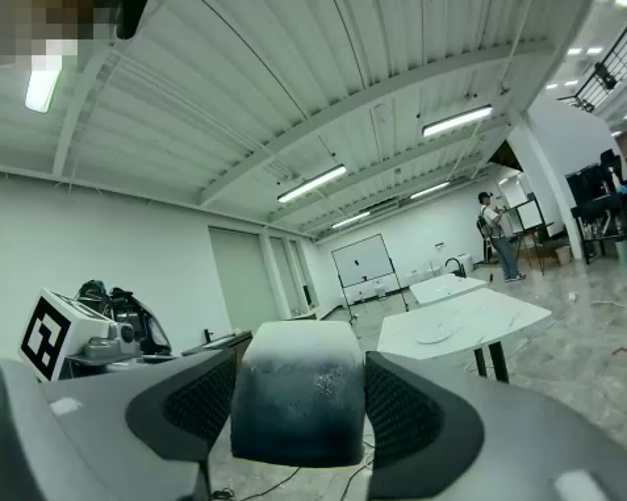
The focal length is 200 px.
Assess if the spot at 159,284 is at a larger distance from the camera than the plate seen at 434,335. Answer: yes
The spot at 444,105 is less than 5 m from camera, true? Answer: yes
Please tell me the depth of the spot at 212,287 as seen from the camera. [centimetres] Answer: 269.7 cm
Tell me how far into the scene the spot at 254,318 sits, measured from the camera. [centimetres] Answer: 349.6 cm
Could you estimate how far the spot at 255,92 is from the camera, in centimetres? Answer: 154.4 cm
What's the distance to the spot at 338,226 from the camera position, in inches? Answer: 208.1 in
